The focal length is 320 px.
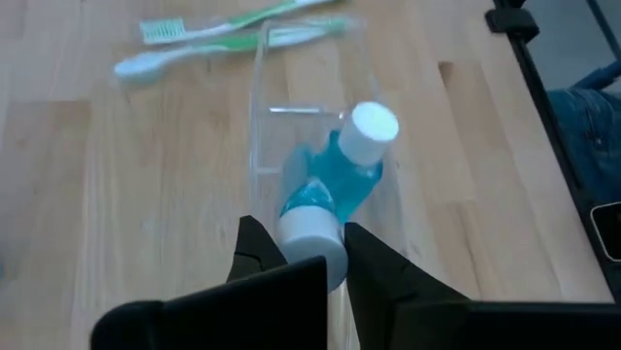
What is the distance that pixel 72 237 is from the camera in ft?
0.61

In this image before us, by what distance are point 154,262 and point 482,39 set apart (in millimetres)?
349

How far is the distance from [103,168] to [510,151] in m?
0.32

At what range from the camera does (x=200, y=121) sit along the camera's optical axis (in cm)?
22.5

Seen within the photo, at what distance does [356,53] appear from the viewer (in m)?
0.27

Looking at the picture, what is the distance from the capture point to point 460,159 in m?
0.26

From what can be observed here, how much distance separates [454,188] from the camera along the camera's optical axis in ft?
0.81

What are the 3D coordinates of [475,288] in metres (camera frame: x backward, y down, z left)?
(-0.224, 0.079, -0.117)

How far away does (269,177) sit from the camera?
0.22 meters

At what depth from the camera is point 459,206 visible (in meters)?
0.24

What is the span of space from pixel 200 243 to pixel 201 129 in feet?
0.26

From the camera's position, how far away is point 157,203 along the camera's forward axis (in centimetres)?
20.1

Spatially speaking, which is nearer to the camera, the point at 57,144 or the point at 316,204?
the point at 316,204

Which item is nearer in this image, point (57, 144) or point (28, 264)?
point (28, 264)

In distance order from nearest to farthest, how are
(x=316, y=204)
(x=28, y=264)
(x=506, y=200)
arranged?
(x=316, y=204), (x=28, y=264), (x=506, y=200)

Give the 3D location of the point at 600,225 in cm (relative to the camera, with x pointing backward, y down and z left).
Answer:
(-24.8, 3.7, -22.9)

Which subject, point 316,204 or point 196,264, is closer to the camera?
point 316,204

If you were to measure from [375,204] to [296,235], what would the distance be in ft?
0.48

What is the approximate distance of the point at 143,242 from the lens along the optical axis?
192 millimetres

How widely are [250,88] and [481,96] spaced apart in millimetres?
207

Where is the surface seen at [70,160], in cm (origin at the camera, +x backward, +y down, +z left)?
(-20.0, -1.1, 15.6)

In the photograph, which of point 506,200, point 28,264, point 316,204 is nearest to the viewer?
point 316,204

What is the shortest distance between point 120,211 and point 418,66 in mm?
262
